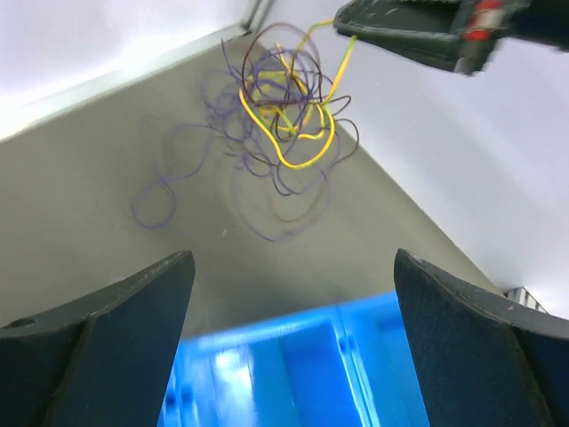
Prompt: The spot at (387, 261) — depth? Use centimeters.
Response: 53.8 cm

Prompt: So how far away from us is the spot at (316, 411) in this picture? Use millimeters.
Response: 346 mm

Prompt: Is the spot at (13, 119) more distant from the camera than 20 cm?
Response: Yes

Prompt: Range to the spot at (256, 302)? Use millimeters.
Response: 413 mm

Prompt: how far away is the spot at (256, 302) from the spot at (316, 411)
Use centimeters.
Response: 13.3 cm

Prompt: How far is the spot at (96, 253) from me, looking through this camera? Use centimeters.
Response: 35.4 cm

